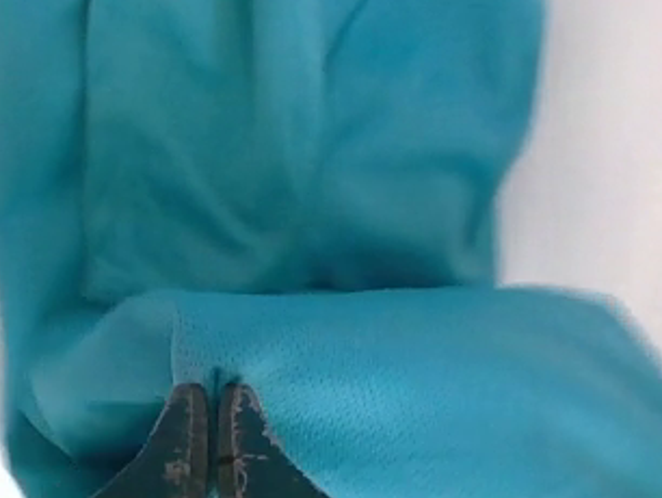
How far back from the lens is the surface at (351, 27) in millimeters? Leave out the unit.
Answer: 313
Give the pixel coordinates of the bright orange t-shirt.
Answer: No bright orange t-shirt in this image
